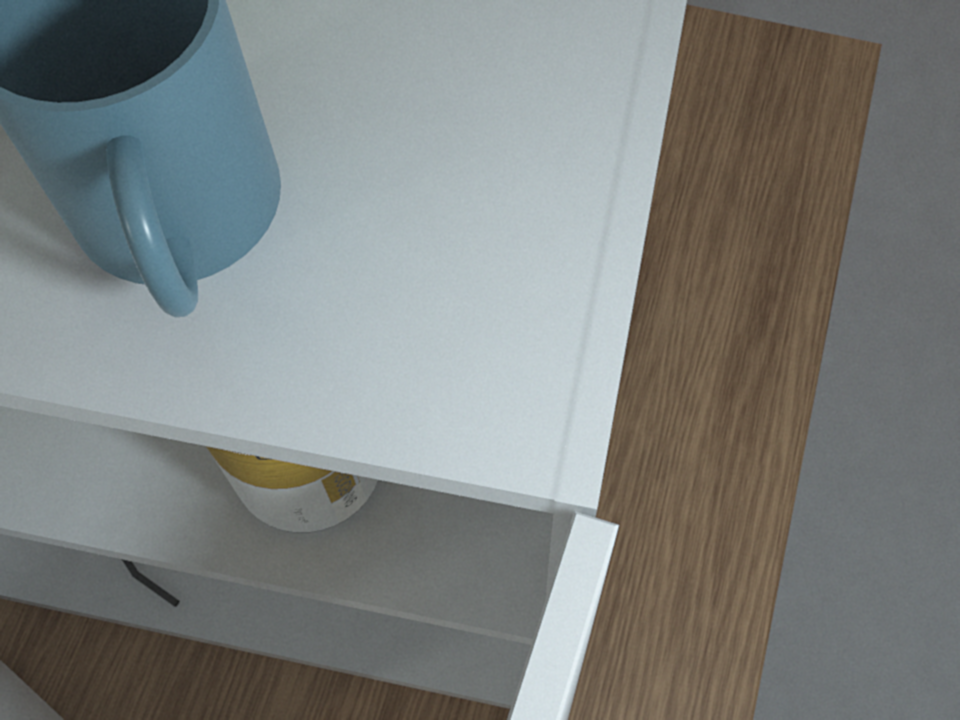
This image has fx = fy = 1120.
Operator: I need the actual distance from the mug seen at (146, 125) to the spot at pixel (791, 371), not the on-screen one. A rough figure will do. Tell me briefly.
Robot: About 59 cm, straight-line.
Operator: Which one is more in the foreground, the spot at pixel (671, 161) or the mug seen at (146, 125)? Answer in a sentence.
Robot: That's the mug seen at (146, 125).
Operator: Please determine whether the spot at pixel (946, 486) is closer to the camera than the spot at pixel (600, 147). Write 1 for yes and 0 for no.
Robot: 0
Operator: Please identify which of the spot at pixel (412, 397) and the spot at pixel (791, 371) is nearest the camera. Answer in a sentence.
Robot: It looks like the spot at pixel (412, 397) is nearer.
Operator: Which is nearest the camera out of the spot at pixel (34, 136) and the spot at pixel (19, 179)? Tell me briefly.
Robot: Closer: the spot at pixel (34, 136)
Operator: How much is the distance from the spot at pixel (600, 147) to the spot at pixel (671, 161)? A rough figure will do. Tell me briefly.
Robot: Close to 50 cm.
